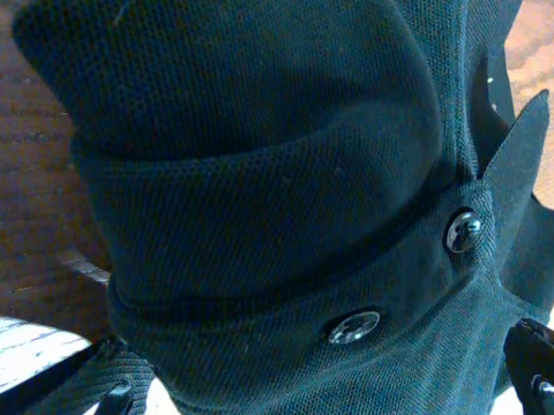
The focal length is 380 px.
What's the fingertip-to-target distance if the target is the cloth @ x=294, y=138? No need to be exact.
=> approx. 5 centimeters
Given the wrist camera frame, should the end effector be moved up or down to point directly at the button @ x=358, y=324?
=> up
Estimate the camera's range to the button @ x=358, y=324. No need to be exact.
=> approx. 8 centimeters
